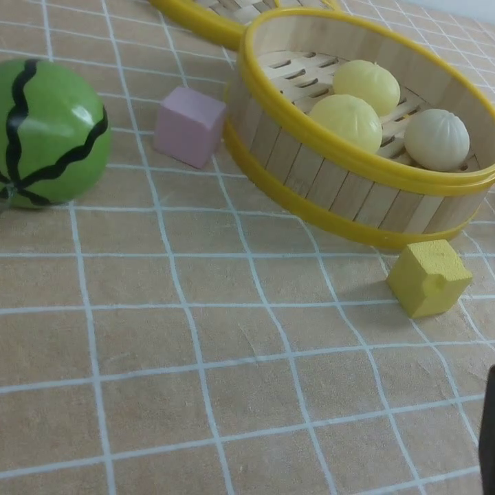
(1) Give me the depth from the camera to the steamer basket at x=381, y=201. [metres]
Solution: 0.412 metres
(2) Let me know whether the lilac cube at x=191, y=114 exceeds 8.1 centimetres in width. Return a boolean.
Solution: false
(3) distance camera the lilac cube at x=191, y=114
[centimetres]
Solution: 40.3 centimetres
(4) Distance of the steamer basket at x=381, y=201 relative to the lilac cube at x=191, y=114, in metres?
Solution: 0.136 metres
